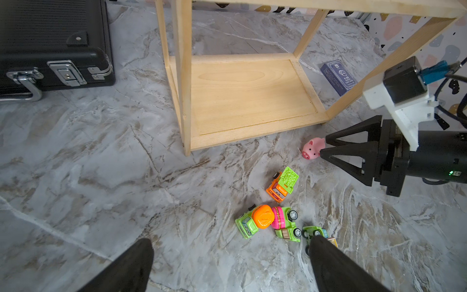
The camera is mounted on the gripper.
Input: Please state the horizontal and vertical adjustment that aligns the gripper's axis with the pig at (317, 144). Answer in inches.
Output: right by 6.3, then down by 1.5
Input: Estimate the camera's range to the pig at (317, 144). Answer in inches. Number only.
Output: 12.0
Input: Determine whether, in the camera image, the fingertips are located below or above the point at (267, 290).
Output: above
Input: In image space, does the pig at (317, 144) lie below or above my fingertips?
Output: above
